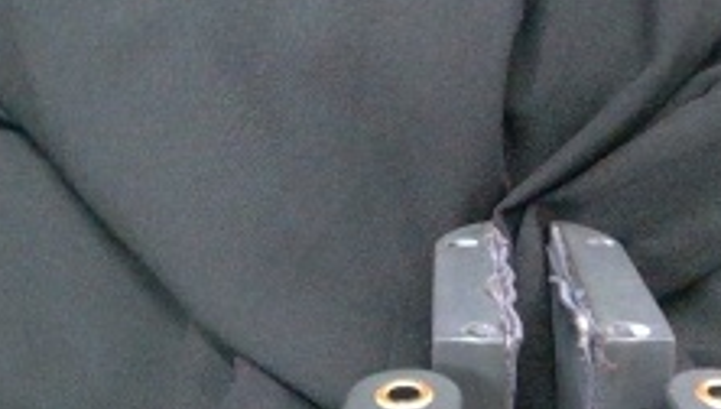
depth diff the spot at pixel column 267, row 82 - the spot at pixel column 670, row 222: 22 mm
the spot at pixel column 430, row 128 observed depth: 109 mm
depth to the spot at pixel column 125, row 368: 119 mm
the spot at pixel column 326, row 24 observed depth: 117 mm
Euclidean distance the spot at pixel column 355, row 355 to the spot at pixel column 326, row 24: 53 mm
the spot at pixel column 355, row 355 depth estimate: 109 mm
